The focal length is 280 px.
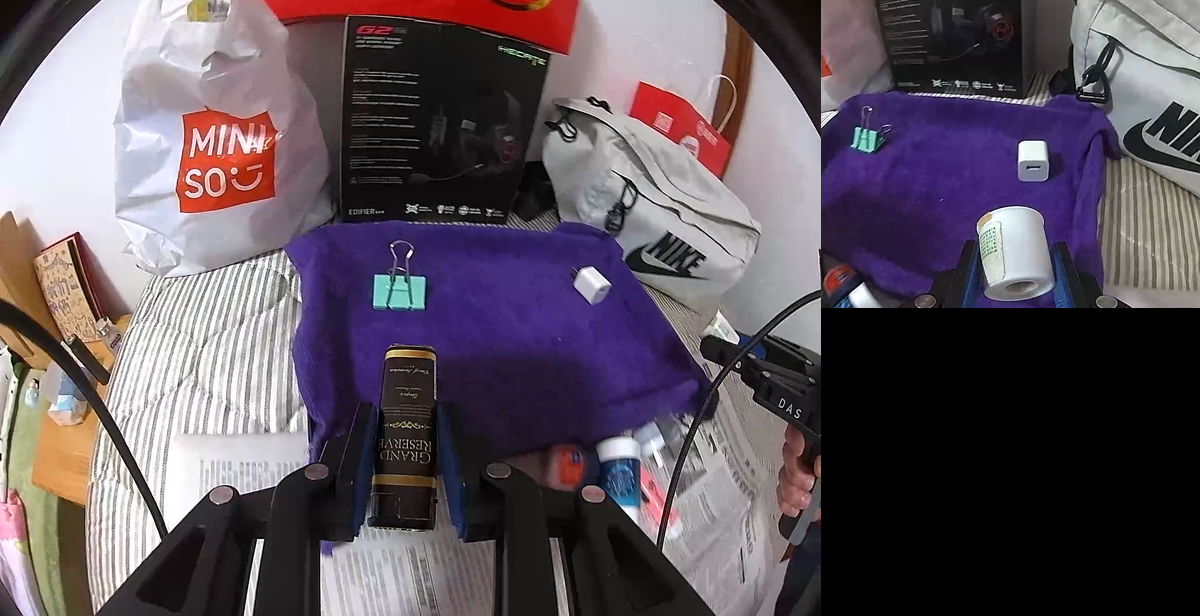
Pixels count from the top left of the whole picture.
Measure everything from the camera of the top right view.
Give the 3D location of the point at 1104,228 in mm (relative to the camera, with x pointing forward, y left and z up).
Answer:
(222, -81, -63)

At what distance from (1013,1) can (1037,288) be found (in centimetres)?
30.1

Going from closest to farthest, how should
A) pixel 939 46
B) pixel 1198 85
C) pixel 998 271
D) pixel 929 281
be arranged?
pixel 998 271
pixel 929 281
pixel 1198 85
pixel 939 46

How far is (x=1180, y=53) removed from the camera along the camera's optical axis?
20.6cm

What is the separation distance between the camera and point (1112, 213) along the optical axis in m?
0.23

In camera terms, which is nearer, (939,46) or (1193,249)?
(1193,249)

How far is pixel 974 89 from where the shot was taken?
387 mm

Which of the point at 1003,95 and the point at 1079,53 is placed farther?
the point at 1003,95

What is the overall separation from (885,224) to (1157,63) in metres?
0.28

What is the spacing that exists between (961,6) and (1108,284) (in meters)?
0.34

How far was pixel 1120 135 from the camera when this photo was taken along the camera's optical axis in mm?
263

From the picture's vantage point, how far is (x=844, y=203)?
250mm

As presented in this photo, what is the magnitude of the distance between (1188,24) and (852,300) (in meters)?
0.35

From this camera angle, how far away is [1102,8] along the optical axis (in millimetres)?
228

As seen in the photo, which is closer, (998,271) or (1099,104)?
(998,271)

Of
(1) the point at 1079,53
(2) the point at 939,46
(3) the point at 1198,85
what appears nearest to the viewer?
(3) the point at 1198,85

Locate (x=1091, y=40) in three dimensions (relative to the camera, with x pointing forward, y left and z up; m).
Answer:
(0.243, -0.077, 0.109)

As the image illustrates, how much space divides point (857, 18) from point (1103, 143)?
368mm

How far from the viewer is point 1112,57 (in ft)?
0.76

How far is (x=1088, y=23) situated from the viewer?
0.786 ft

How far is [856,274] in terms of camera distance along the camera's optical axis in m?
0.18

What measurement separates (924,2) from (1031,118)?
210 mm

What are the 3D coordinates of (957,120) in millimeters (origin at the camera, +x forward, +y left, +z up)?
(321, 62, 39)
